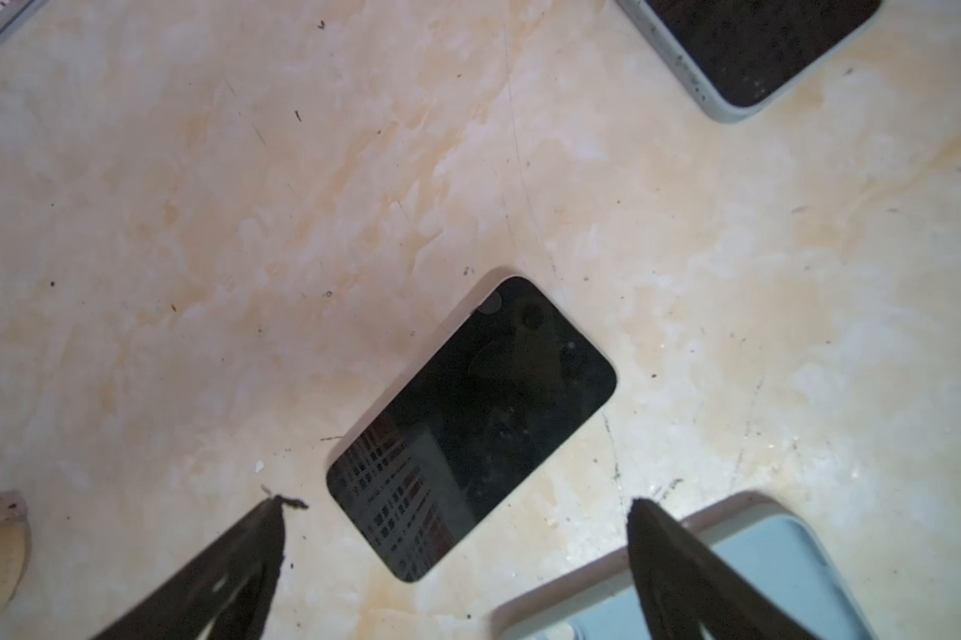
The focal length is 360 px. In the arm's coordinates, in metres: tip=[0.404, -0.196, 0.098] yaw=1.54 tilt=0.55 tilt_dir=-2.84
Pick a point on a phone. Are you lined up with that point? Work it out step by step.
Phone: pixel (517, 378)
Going straight down, the gripper lands at: (486, 437)
Offset right in the image ≈ 0.015 m
Offset up in the image ≈ 0.027 m
Image right, in the arm's axes = (cos(yaw), sin(yaw)) = (cos(1.54), sin(1.54)) = (0.031, 1.000)
Image up, in the arm's axes = (-sin(yaw), cos(yaw)) = (-1.000, 0.031)
Move = offset right · image right + offset up · image up = 0.015 · (0.031, 1.000) + 0.027 · (-1.000, 0.031) = (-0.027, 0.016) m
Goal = tip + move = (0.404, -0.196) + (-0.027, 0.016) = (0.377, -0.180) m
Length of the move = √((-0.027)² + 0.016²) = 0.031 m
Lined up (within 0.02 m)? 0.031 ≥ 0.02, so no
